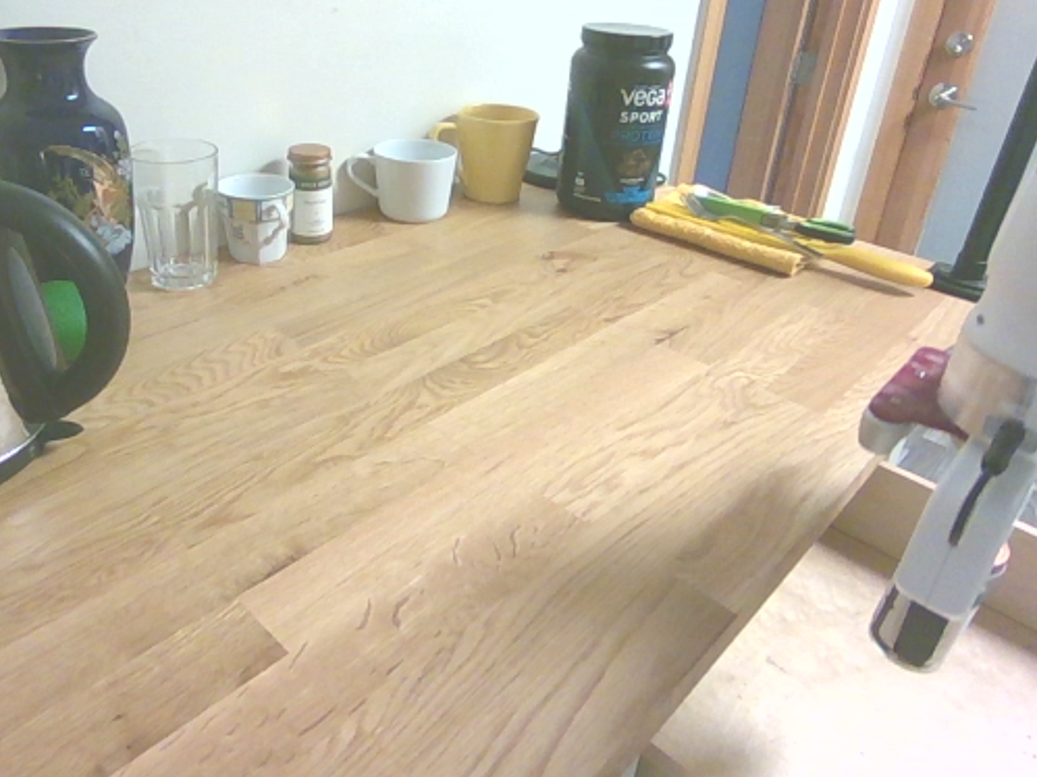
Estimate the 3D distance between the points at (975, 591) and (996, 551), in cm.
2.5
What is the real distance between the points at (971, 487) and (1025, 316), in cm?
9.2
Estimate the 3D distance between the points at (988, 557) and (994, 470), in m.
0.045
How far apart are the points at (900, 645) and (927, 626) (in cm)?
3.1
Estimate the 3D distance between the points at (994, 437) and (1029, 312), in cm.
6.7
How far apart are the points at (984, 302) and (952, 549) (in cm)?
13.3
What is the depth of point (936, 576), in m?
0.418
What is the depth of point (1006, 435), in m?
0.417
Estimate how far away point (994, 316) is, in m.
0.428
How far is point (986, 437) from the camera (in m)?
0.435
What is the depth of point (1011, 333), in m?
0.418
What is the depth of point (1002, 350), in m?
0.421
